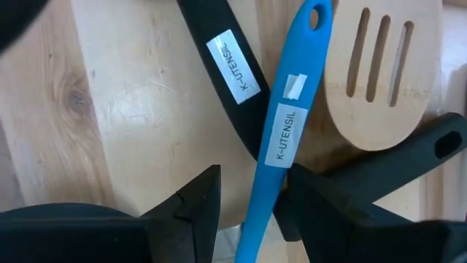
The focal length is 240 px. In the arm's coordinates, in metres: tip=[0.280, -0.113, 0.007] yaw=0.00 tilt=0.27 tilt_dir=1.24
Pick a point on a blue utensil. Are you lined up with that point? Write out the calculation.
Blue utensil: at (284, 125)
Going straight down, the gripper lands at: (256, 174)
Offset right in the picture: about 0.008 m
Offset up in the picture: about 0.023 m
Picture right, in the arm's axes = (cos(yaw), sin(yaw)) = (cos(0.00), sin(0.00)) = (1.000, 0.000)
Picture up, in the arm's axes = (-sin(yaw), cos(yaw)) = (0.000, 1.000)
Move = offset right * picture right + offset up * picture up = 0.008 * (1.000, 0.000) + 0.023 * (0.000, 1.000) = (0.008, 0.023) m
Target = tip + move = (0.280, -0.113) + (0.008, 0.023) = (0.288, -0.090) m
Length of the move = sqrt(0.008^2 + 0.023^2) = 0.024 m
Lined up (within 0.02 m)? 0.024 >= 0.02, so no
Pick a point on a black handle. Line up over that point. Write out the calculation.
Black handle: at (233, 69)
Going straight down, the gripper lands at: (256, 174)
Offset right in the picture: about -0.011 m
Offset up in the picture: about 0.047 m
Picture right, in the arm's axes = (cos(yaw), sin(yaw)) = (cos(0.00), sin(0.00)) = (1.000, 0.000)
Picture up, in the arm's axes = (-sin(yaw), cos(yaw)) = (0.000, 1.000)
Move = offset right * picture right + offset up * picture up = -0.011 * (1.000, 0.000) + 0.047 * (0.000, 1.000) = (-0.011, 0.047) m
Target = tip + move = (0.280, -0.113) + (-0.011, 0.047) = (0.269, -0.066) m
Length of the move = sqrt((-0.011)^2 + 0.047^2) = 0.048 m
Lined up before the move (within 0.02 m)? 0.048 >= 0.02, so no
